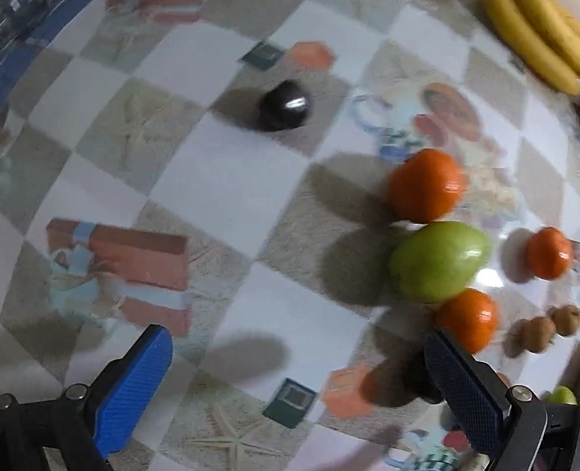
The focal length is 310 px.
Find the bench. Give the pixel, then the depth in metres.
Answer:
[211,166], 0.142 metres

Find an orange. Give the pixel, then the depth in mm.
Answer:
[469, 319], 112 mm

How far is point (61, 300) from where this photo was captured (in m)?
0.119

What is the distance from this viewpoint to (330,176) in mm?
148

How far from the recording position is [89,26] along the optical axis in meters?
0.151

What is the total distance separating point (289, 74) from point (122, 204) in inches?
4.51

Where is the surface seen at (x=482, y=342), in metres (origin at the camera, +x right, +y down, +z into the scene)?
(0.088, 0.049, 0.114)

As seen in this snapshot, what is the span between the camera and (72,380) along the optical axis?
11.2 cm

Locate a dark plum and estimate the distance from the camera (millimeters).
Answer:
[285, 105], 136 millimeters

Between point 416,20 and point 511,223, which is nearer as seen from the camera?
point 511,223

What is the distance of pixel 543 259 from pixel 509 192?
0.051 meters

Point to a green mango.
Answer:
(439, 261)

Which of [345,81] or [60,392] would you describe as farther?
[345,81]

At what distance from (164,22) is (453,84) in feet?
0.666

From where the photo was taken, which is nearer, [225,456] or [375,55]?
[225,456]

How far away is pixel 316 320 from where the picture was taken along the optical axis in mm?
134

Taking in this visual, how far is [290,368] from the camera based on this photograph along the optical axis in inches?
5.03

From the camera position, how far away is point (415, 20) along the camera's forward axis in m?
0.181

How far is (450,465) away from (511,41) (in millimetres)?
359

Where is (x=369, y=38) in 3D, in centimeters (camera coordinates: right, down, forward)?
(5.3, -13.3, 17.0)

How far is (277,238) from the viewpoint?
139mm
